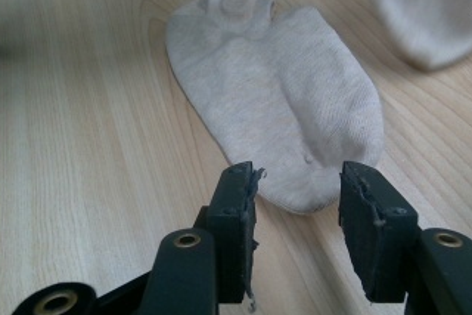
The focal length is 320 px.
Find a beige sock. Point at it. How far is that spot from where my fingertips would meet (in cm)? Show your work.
Where the fingertips would meet: at (297, 195), depth ≈ 11.2 cm
Beige sock: at (276, 83), depth ≈ 17.0 cm
Forward = object depth - fingertip depth = 17.0 - 11.2 = 5.8 cm
Right of the fingertips ≈ -0.6 cm
Down from the fingertips ≈ -5.5 cm
Total distance = √(forward² + right² + down²) = √(5.8² + (-0.6)² + (-5.5)²) = 8.0 cm
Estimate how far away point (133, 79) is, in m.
0.205
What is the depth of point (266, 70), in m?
0.174
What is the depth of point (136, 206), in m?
0.159
